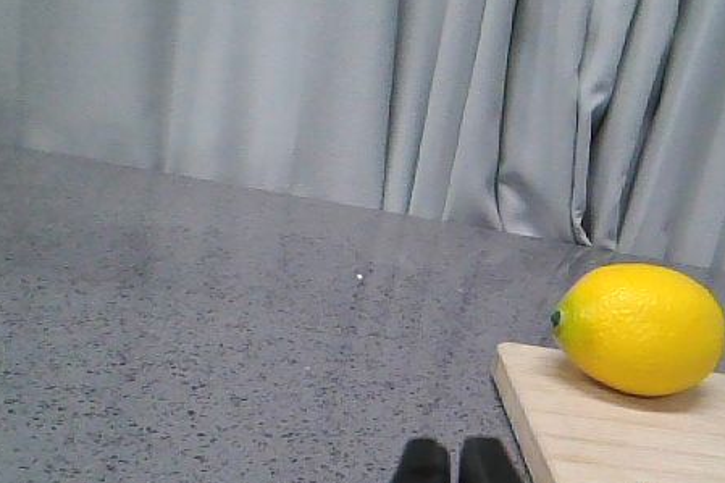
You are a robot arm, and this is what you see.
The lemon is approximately 7.8 centimeters in width.
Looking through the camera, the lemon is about 36.8 centimeters away.
